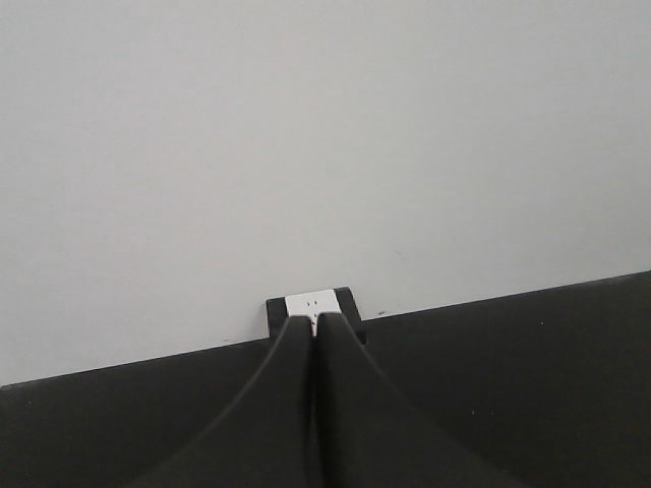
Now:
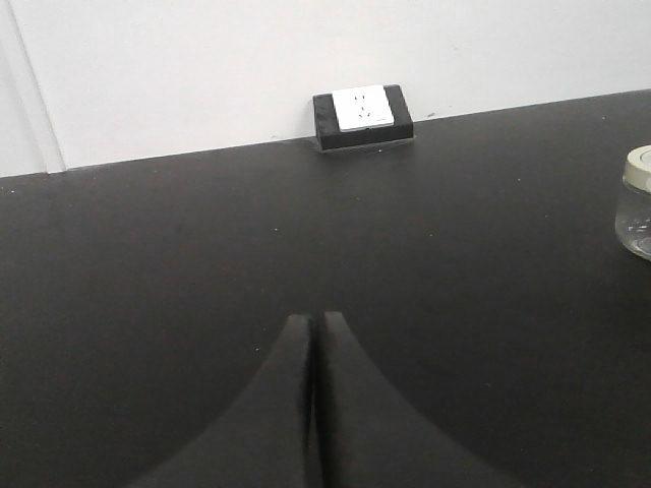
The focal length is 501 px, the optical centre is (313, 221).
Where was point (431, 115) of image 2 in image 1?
[381, 313]
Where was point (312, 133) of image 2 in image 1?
[266, 335]
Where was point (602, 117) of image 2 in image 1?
[541, 321]
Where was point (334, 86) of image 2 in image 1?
[286, 292]
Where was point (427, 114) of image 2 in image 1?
[378, 312]
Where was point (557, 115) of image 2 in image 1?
[500, 316]
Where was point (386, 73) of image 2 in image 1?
[335, 277]
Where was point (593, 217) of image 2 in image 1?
[551, 472]
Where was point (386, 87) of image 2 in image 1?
[336, 290]
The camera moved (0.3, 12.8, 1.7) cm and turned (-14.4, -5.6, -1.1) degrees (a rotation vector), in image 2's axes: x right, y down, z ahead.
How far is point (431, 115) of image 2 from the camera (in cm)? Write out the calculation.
In image 1: (381, 313)
Lens distortion: small
With the camera's turn undone = (381, 313) rotated by (14.4, 5.6, 1.1) degrees = (430, 188)
Shift in y = 188 - 115 = 73 px
Pixels from centre = 188 - 221 = -33 px
Depth = (focal length · move down - pixels from centre · move ahead) / shift = (501 · 12.8 - (-33) · 1.7) / 73 = (6412.8 - (-56.1)) / 73 = 6468.9 / 73 = 88.6 cm
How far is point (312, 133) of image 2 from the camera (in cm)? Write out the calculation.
In image 1: (266, 335)
Lens distortion: small
With the camera's turn undone = (266, 335) rotated by (14.4, 5.6, 1.1) degrees = (315, 206)
Shift in y = 206 - 133 = 73 px
Pixels from centre = 206 - 221 = -15 px
Depth = (focal length · move down - pixels from centre · move ahead) / shift = (501 · 12.8 - (-15) · 1.7) / 73 = (6412.8 - (-25.5)) / 73 = 6438.3 / 73 = 88.2 cm
